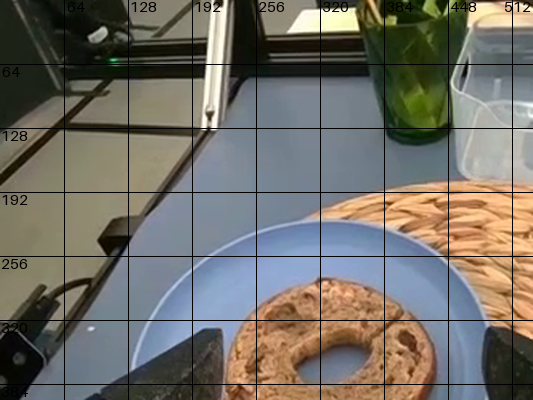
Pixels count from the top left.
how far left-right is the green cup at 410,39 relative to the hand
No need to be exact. 73 millimetres right
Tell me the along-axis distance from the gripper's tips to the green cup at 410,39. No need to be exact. about 334 millimetres
